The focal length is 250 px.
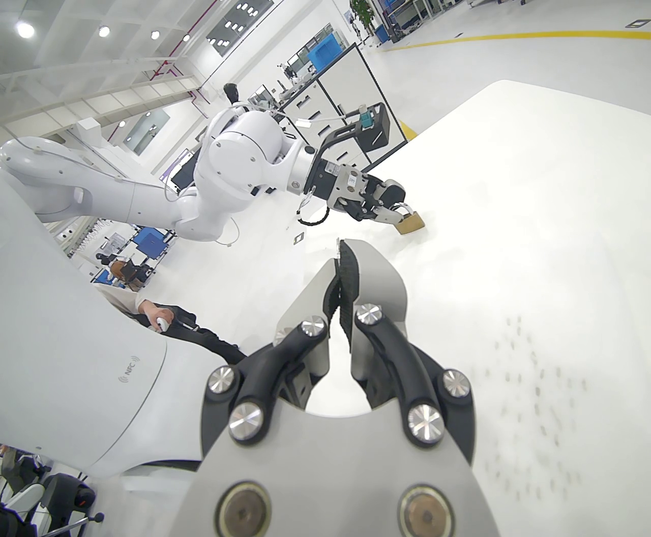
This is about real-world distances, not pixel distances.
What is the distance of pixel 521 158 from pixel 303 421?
18.32 inches

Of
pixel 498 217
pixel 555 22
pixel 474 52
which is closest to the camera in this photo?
pixel 498 217

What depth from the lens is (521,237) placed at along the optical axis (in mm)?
283

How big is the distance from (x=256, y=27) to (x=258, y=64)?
683mm

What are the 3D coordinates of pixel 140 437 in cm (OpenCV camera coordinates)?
(-26.4, 26.0, 31.1)

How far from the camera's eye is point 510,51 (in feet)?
6.767

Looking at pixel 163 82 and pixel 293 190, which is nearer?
pixel 293 190

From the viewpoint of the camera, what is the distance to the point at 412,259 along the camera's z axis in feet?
1.217

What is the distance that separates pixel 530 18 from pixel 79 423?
4099 millimetres

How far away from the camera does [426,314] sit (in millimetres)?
299

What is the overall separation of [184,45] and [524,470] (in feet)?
24.871

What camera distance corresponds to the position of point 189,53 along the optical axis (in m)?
5.140

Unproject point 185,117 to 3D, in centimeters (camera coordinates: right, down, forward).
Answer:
(-331.3, -313.7, 546.8)

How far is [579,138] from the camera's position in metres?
0.314

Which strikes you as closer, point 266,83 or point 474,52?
point 474,52

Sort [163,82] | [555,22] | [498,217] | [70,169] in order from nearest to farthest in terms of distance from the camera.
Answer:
[498,217]
[70,169]
[555,22]
[163,82]

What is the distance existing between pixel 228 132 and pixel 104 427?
0.427 m

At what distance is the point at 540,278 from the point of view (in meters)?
0.242

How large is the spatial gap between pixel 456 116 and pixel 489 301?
0.483m

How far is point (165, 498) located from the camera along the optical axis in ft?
1.102

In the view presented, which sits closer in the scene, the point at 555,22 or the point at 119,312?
the point at 119,312

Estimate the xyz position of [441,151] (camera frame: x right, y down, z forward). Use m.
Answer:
(0.238, -0.214, 0.508)

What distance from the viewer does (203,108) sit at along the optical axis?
5.572 m
